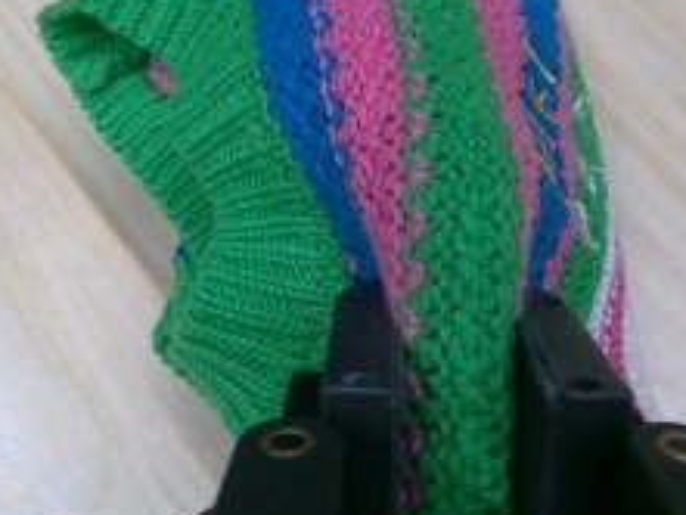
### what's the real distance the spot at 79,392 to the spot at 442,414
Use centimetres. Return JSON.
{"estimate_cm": 10.3}

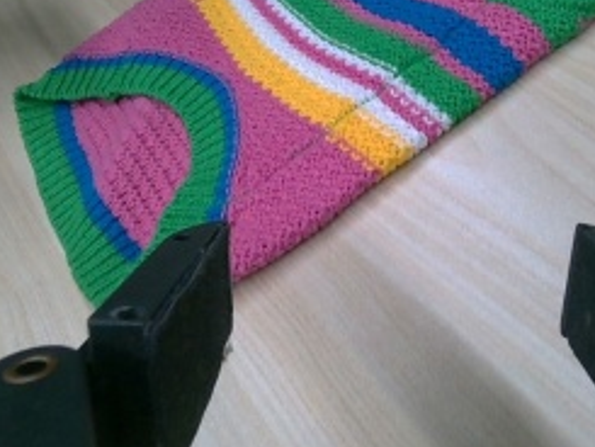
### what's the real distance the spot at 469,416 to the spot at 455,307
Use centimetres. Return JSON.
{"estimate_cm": 3.0}

